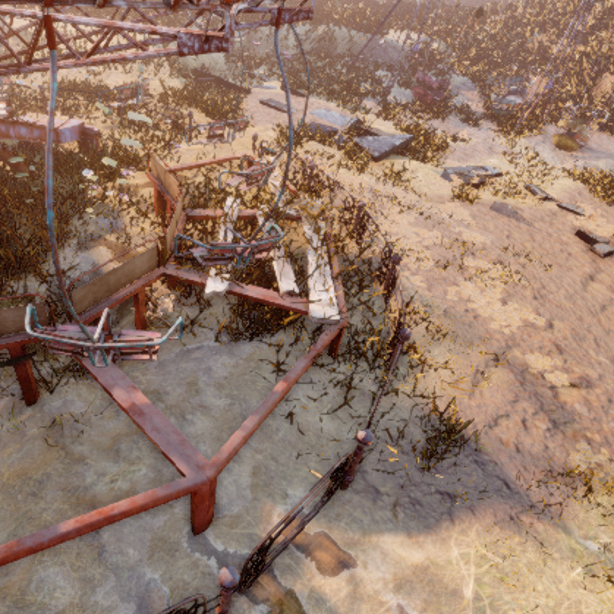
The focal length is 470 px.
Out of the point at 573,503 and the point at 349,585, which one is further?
the point at 573,503

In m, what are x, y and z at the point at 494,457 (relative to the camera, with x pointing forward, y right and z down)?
(5.75, 2.24, 1.86)

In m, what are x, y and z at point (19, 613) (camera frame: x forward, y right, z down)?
(3.52, -2.49, 2.66)

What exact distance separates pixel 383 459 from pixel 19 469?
4.19 metres

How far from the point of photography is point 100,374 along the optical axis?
476cm

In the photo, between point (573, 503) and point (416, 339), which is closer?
point (573, 503)

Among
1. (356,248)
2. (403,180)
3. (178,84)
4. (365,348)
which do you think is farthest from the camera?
(178,84)

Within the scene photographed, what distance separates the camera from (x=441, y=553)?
15.6 ft

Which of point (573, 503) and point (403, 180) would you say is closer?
point (573, 503)

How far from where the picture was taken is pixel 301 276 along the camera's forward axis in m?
8.18

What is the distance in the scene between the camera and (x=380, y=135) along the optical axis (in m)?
16.3

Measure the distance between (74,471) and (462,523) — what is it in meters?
4.32

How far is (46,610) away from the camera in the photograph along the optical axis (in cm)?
359

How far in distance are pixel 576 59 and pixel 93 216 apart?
27920 millimetres

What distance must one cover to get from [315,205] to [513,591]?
22.0 ft

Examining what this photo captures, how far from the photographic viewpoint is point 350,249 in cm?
927

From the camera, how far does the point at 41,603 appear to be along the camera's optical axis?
3.63 metres

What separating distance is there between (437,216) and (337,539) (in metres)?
8.62

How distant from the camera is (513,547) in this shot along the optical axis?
4855 mm

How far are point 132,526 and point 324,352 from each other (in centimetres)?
352

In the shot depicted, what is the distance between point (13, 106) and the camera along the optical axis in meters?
13.0

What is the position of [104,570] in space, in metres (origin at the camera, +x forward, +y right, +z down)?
(3.96, -1.90, 2.48)

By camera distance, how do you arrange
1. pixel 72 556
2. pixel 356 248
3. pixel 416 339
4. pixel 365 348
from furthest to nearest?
pixel 356 248
pixel 416 339
pixel 365 348
pixel 72 556
